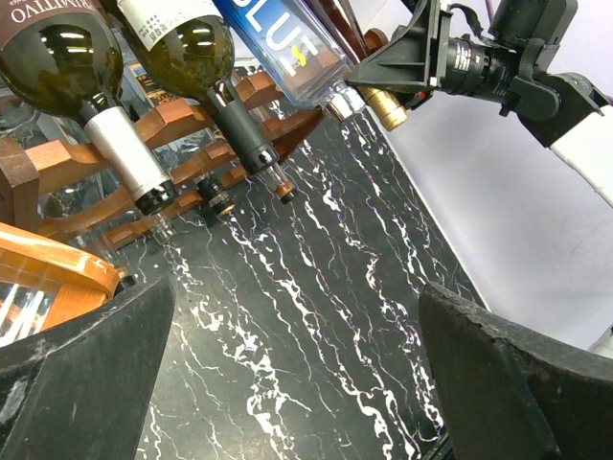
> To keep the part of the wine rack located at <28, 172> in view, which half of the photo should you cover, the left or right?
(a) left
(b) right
b
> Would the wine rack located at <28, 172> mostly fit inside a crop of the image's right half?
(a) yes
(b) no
b
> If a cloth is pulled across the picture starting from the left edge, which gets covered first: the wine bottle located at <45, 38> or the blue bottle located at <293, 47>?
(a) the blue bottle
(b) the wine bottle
b
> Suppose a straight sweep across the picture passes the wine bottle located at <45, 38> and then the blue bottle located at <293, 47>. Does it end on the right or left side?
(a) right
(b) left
a
